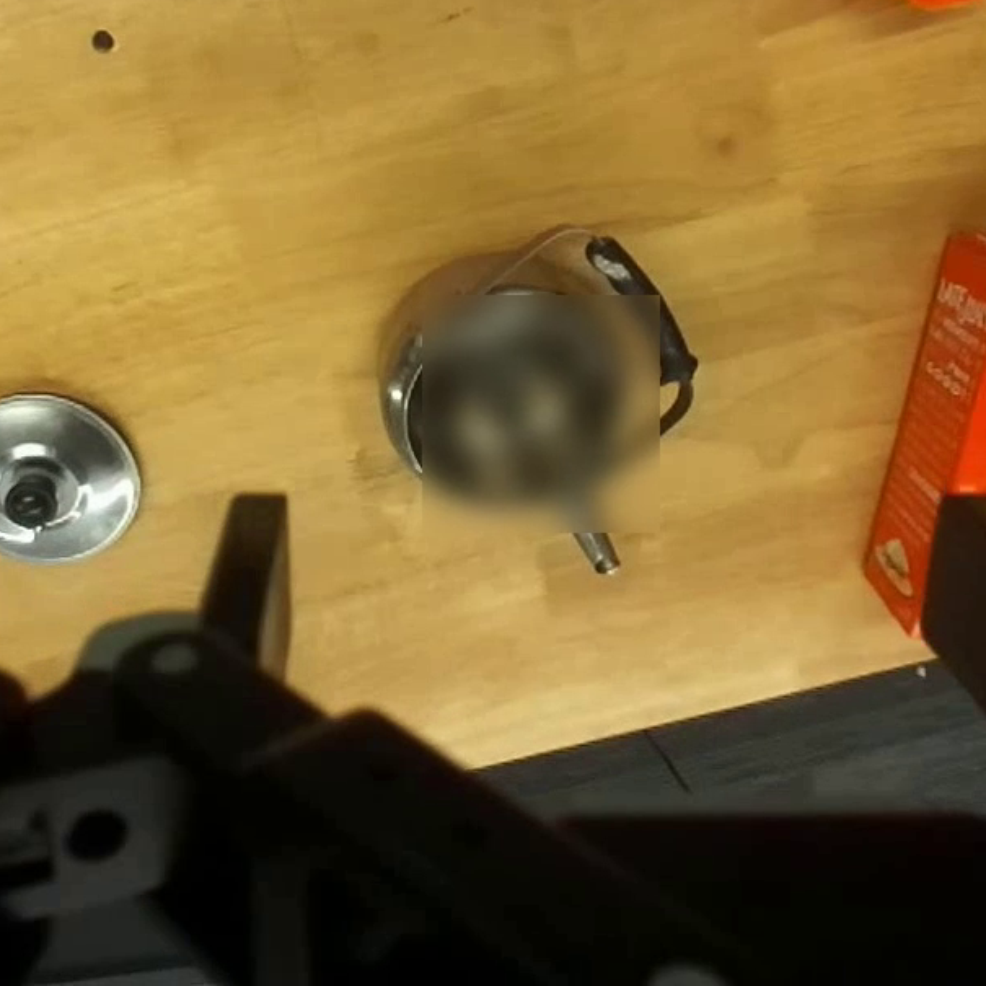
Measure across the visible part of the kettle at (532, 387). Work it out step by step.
Real span ≈ 13.3 cm
Endpoints: (475, 498), (611, 239)
Span in pixels = √((611 - 475)² + (498 - 239)²) = 293 px
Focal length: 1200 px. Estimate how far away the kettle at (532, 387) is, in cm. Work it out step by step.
Distance from the camera = focal length × real span / span in pixels = 1200 × 13.3 / 293 = 54.5 cm
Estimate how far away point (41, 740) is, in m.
0.109
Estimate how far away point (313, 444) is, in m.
0.605
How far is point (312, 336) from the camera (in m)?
0.580
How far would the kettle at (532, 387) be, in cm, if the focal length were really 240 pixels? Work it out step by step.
Distance from the camera = focal length × real span / span in pixels = 240 × 13.3 / 293 = 10.9 cm
